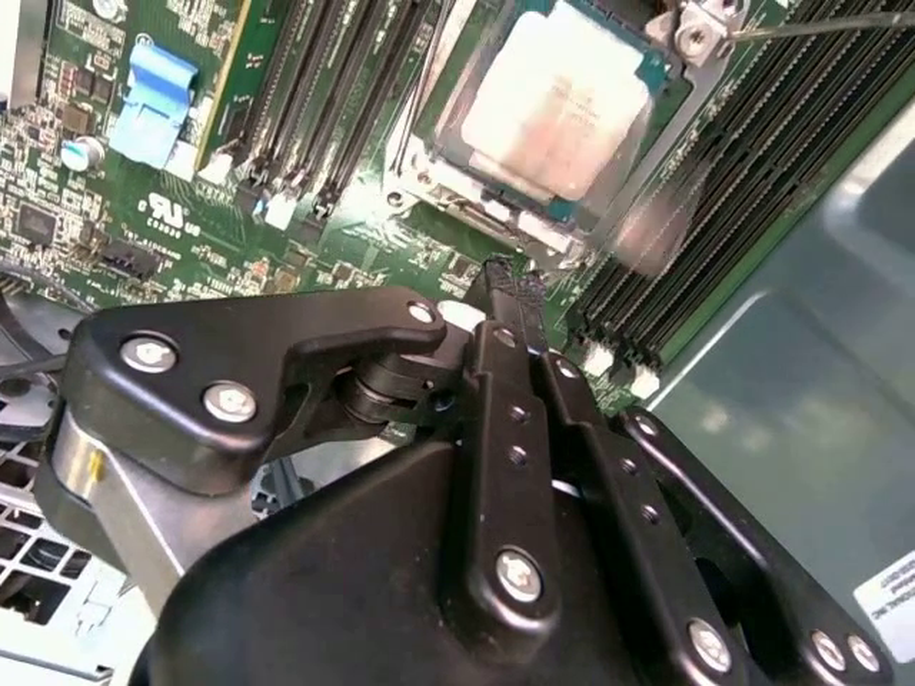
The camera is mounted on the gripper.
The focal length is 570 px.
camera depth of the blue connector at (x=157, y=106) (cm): 16
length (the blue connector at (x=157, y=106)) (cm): 3
